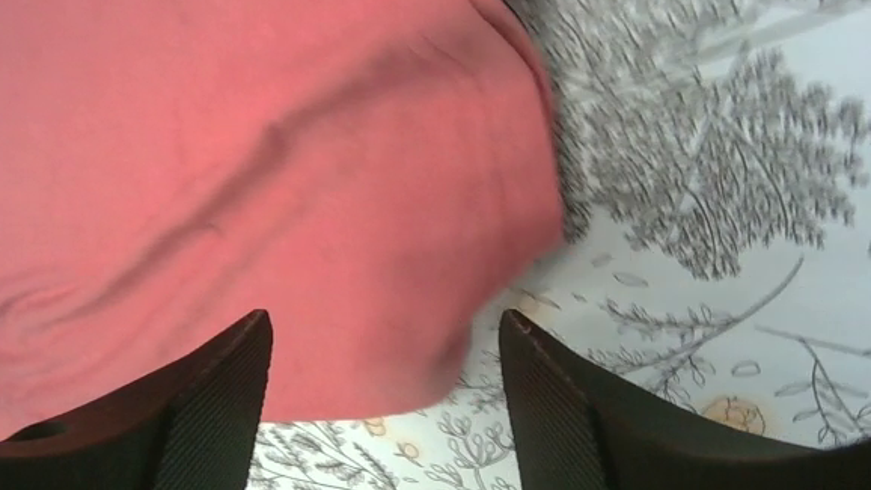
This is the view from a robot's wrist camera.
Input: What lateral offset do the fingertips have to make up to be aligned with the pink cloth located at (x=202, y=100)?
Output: Left: 6.8 centimeters.
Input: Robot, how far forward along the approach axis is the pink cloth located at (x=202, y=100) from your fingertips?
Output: Roughly 10.1 centimeters.
